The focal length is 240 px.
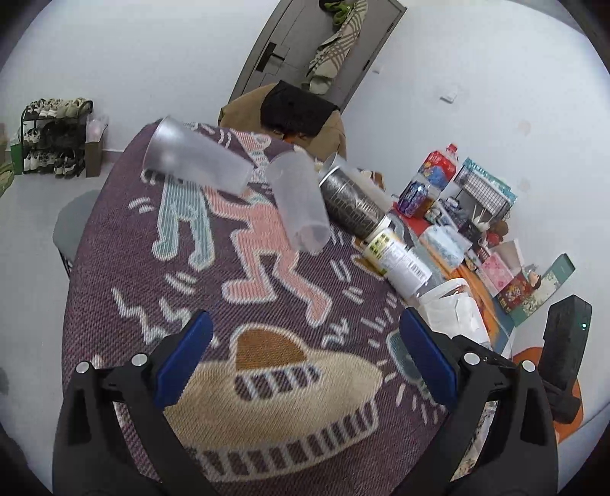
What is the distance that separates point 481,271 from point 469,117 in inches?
31.92

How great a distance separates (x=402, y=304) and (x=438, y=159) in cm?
56.7

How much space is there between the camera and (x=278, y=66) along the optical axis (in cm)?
129.6

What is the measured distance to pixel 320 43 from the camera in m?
1.232

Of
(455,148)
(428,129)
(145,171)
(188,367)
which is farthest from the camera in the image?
(428,129)

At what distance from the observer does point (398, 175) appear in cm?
130.6

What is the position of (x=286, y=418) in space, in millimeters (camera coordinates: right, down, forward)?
(-15, 142, 153)

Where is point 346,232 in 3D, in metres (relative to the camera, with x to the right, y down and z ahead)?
(0.074, -0.022, 0.417)

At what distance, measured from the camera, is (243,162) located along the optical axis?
319 mm

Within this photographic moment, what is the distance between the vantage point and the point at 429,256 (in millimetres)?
529

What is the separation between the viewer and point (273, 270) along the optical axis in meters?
0.272

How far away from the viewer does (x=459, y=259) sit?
53.1cm

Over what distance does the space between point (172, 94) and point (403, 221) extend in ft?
5.303

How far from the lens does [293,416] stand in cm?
15.6

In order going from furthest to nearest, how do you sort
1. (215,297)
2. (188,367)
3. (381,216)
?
(381,216)
(215,297)
(188,367)

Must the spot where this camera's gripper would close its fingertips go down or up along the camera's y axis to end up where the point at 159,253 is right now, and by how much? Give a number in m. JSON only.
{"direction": "up", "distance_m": 0.026}

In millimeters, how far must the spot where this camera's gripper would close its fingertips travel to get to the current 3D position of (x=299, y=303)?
125

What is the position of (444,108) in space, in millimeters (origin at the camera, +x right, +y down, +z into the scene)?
(798, -781, 997)

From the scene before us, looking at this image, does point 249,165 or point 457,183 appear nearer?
point 249,165

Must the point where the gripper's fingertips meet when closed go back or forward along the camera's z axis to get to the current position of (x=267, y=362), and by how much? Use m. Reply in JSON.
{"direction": "forward", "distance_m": 0.054}

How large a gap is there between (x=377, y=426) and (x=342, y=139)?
3.254ft

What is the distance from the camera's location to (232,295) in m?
0.220

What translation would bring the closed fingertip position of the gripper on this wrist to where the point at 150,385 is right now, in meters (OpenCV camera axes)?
(-0.052, 0.012, -0.075)

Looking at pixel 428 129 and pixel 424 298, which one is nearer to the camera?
pixel 424 298

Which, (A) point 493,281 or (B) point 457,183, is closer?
(A) point 493,281

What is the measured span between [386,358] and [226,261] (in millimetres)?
218

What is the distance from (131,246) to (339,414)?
0.253 meters
